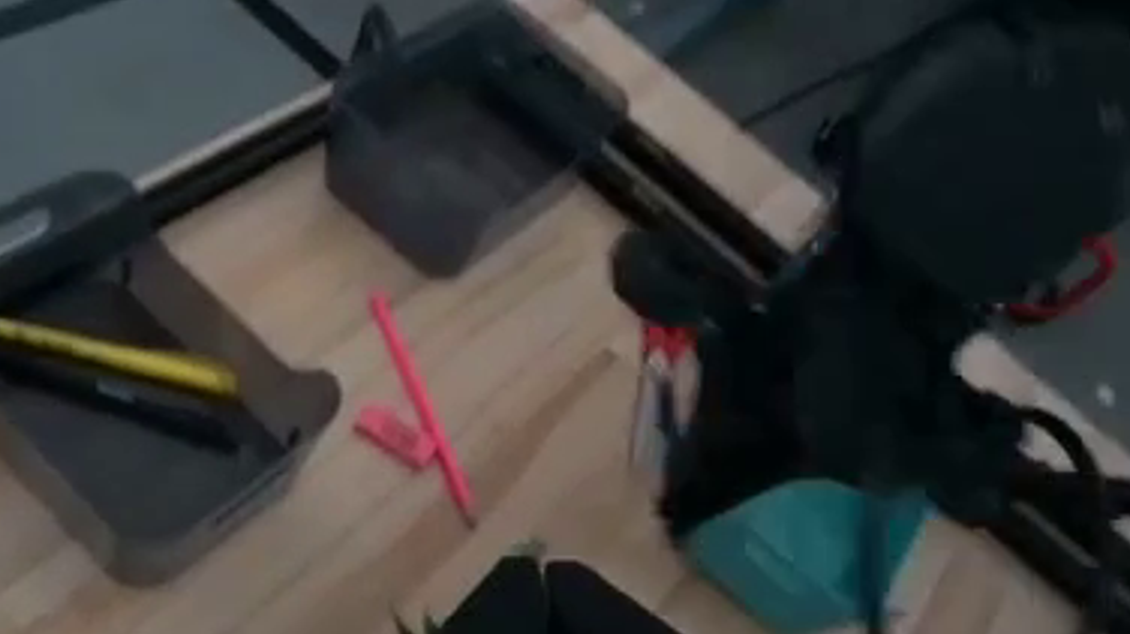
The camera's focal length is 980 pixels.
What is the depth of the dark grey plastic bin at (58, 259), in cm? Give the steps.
True size ≈ 14.3 cm
Edges: (6, 460), (191, 275)
Size in the image = √((191 - 6)² + (460 - 275)²) = 262 px
Depth = focal length · true size / size in the image = 980 · 14.3 / 262 = 53.5 cm
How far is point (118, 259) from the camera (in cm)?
58.3
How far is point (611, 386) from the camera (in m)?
0.669
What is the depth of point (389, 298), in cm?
64.6
